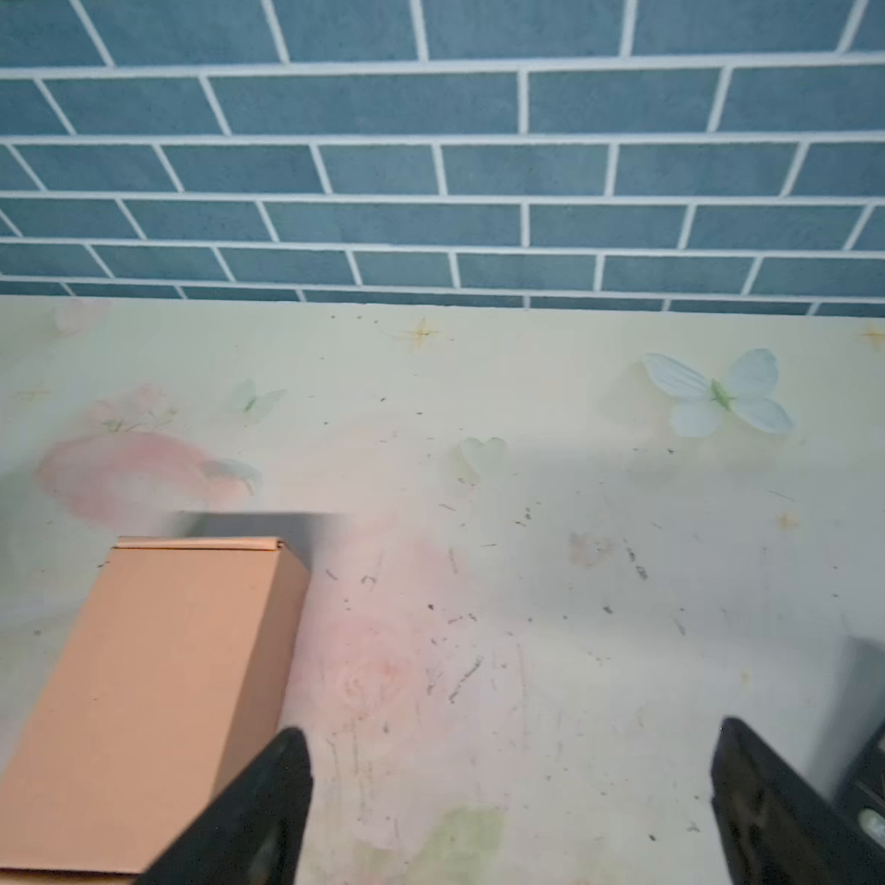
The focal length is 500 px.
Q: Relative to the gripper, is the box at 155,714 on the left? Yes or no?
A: Yes
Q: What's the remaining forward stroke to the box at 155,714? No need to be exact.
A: Roughly 4 inches.
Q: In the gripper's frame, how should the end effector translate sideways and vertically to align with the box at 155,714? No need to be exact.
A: Left 7 inches and down 5 inches.
